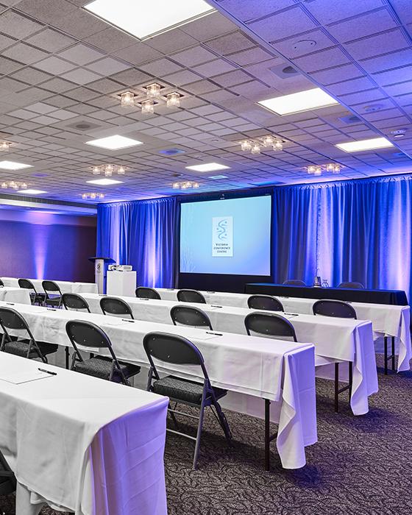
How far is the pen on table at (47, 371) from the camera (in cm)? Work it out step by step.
Edges: (37, 369), (56, 374)
True size ≈ 10.6 cm
Size in pixels = √((56 − 37)² + (374 − 369)²) = 20 px
Focal length ≈ 450 px
Distance from the camera = focal length × true size ÷ size in pixels = 450 × 10.6 ÷ 20 = 238.5 cm
